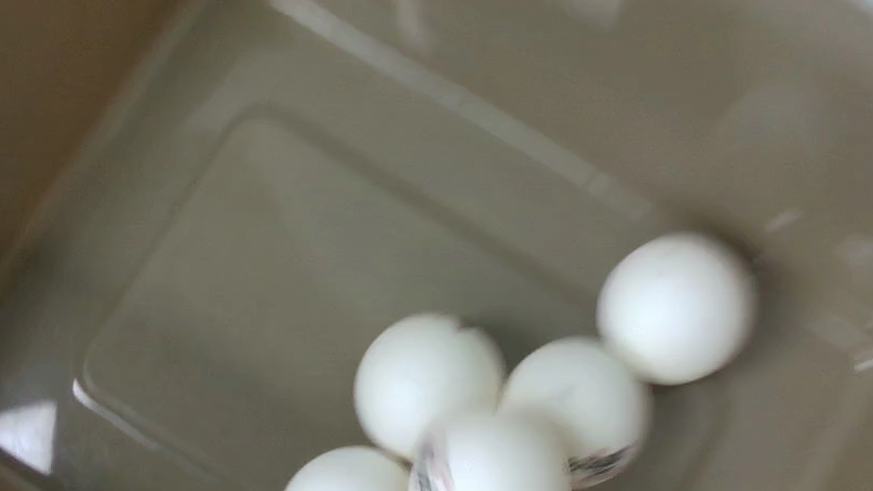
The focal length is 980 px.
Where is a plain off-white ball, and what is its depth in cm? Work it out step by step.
Pixel: (572, 382)
Edges: (533, 352), (631, 458)
Size in the image = sqrt((631 - 533)^2 + (458 - 352)^2) = 144 px
Actual size: about 4.1 cm
Depth = focal length * actual size / size in the image = 980 * 4.1 / 144 = 27.9 cm
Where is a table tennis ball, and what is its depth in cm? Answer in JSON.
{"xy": [350, 482], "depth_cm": 26.2}
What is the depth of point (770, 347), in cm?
30.9
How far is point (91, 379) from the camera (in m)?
0.301
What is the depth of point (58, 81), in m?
0.279
